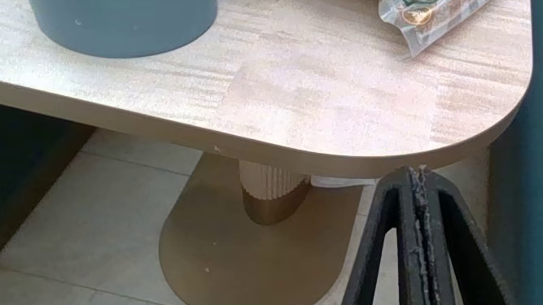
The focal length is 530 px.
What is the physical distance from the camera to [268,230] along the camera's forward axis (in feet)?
3.59

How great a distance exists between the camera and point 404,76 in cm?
35.8

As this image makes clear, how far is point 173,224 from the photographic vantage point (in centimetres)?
111.8

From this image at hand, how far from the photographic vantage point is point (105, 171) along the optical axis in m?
1.22

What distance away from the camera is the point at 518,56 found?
378 mm

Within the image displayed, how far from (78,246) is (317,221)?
0.47 meters

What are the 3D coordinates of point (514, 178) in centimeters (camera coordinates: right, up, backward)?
(37.9, -3.9, -77.0)

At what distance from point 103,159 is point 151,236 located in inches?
9.61

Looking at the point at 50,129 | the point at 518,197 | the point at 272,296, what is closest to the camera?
the point at 518,197

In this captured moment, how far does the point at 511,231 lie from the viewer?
2.343ft

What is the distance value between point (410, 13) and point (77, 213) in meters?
0.95

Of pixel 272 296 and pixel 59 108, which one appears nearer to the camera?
pixel 59 108

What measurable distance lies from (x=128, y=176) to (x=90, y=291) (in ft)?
0.92

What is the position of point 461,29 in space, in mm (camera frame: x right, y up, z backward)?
(148, 96, -399)

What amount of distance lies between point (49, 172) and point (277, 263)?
50.0 centimetres

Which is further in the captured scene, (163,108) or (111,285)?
(111,285)

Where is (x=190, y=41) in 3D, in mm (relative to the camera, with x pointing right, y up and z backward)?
(-52, 74, -379)

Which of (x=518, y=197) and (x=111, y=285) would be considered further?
(x=111, y=285)

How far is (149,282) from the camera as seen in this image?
102.9 cm

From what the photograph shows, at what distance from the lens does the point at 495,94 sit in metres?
0.35

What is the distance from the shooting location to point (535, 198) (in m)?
0.69

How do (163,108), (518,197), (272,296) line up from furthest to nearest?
(272,296) > (518,197) > (163,108)

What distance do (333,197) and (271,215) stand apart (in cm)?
15.2
